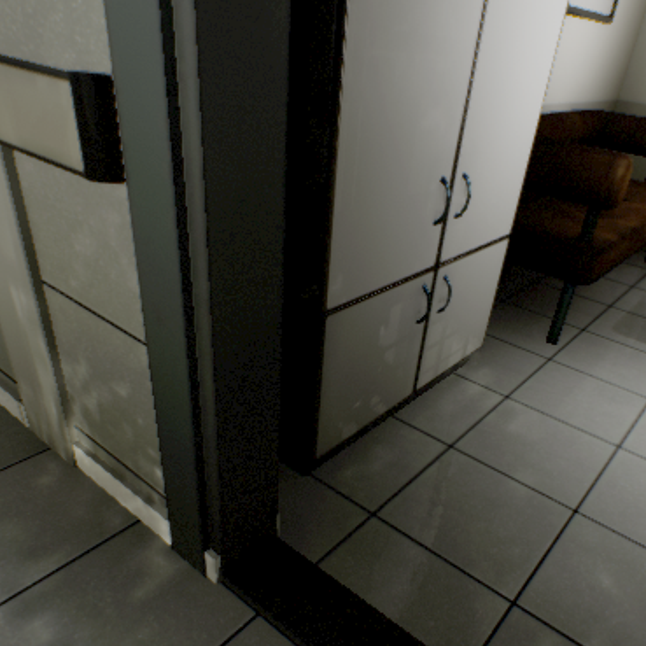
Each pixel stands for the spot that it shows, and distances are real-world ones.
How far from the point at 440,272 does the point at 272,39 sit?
1150 mm

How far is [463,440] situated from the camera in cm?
213

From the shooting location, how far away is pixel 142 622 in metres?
1.36

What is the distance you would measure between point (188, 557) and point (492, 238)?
164 cm

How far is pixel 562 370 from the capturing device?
269 centimetres

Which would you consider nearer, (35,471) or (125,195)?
(125,195)

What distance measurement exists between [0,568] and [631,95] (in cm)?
548

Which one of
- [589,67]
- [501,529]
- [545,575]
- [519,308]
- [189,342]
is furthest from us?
[589,67]

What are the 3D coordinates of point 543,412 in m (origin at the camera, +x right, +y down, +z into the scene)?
(0.96, 0.39, 2.34)

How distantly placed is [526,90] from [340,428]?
134 cm

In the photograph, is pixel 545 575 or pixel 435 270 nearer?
pixel 545 575

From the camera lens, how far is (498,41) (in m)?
1.79

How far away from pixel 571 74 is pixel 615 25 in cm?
69

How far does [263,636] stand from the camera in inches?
52.8

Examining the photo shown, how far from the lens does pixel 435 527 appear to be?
1704mm

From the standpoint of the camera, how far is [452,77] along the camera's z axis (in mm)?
1666

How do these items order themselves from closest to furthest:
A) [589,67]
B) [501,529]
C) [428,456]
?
[501,529]
[428,456]
[589,67]

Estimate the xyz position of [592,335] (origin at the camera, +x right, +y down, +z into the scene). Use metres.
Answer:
(1.52, 0.08, 3.08)

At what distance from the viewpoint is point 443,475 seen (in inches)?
76.2

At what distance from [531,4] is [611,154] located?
0.92 meters

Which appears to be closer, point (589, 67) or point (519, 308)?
point (519, 308)

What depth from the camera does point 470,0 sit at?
161cm

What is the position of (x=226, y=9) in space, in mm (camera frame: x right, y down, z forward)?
(-143, -473, 954)
